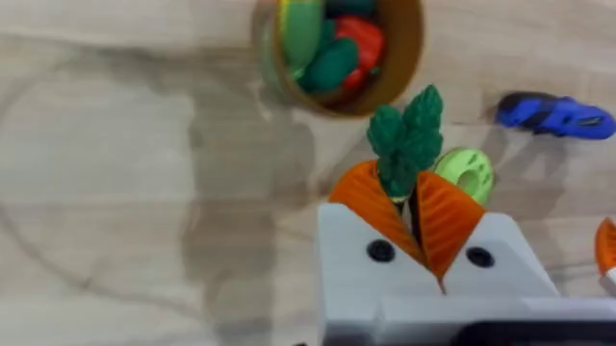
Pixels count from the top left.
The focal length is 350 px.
Prompt: In this picture, how far from the camera is point (x=170, y=168) (inches)? Leave out the unit.
Response: 13.2

Prompt: Point (x=238, y=269) closer than point (x=574, y=67)? (Y/N)
Response: Y.

Prompt: From the camera's viewpoint, is point (x=573, y=172) closer in than point (x=95, y=167)? (Y/N)
Response: N.

Prompt: Estimate the distance that separates point (x=238, y=269) and point (x=93, y=26). I need it in inches. Leave out the unit.
Response: 10.4

Prompt: Find the depth of point (x=93, y=26). I need it in inches. Leave out the unit.
Response: 11.8

Prompt: Let me check the distance from point (x=214, y=141) to point (x=95, y=167). I need it in inches. Leave out the unit.
Response: 4.2

Prompt: what is distance of point (x=214, y=141) to the camera
I need it in inches. Leave out the unit.
Response: 13.6

